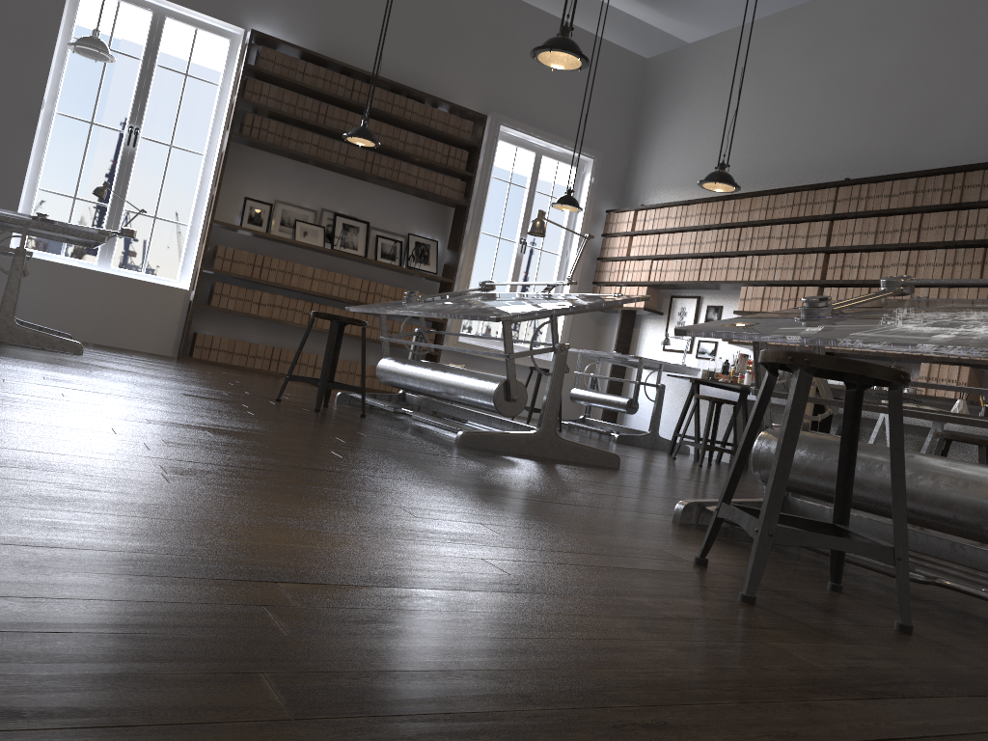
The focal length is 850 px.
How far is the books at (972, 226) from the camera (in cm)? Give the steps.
Opposite edges: (974, 209), (969, 240)
True size ≈ 21.8 cm
Size in the image = √((974 − 969)² + (240 − 209)²) = 31 px
Depth = focal length × true size ÷ size in the image = 850 × 21.8 ÷ 31 = 597.7 cm
